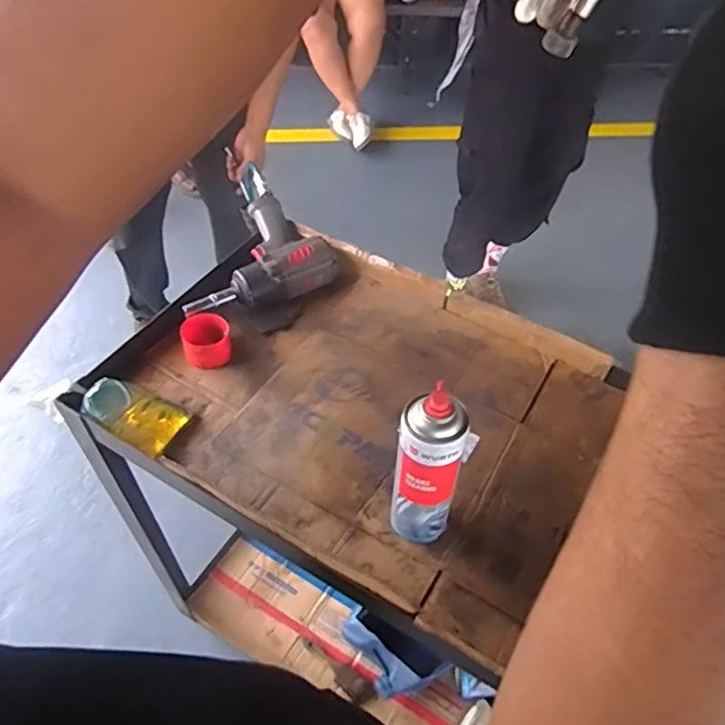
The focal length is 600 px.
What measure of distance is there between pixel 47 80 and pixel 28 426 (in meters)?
1.824

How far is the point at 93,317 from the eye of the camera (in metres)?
2.078

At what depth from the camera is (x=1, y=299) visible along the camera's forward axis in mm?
224

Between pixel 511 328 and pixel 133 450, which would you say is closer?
pixel 133 450

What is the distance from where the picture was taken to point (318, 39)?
8.315 feet

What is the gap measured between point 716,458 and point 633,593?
0.155 ft

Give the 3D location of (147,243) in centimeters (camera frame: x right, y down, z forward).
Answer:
(-57.2, -31.5, 161.7)

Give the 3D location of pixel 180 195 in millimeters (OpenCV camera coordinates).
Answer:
(-709, -645, 2374)

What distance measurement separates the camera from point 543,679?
20.2 cm

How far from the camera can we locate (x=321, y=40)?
2.550m

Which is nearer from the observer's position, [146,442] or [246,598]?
[146,442]

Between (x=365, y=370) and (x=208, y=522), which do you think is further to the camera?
(x=208, y=522)

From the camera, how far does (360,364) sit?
87.0 cm

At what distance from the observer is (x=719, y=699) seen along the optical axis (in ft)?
0.553

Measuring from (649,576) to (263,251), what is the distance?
84.2 centimetres

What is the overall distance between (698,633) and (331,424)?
0.641 metres

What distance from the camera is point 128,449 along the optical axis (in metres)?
0.762

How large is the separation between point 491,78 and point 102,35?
1485 millimetres

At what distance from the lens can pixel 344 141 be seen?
8.973 ft

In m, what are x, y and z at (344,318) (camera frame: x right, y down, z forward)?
(-0.027, -0.066, 0.919)

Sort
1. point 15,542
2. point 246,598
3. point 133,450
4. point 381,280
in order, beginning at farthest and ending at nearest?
point 15,542, point 246,598, point 381,280, point 133,450

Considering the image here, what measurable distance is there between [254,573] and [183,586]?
0.165 metres

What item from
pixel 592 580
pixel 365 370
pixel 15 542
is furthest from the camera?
pixel 15 542
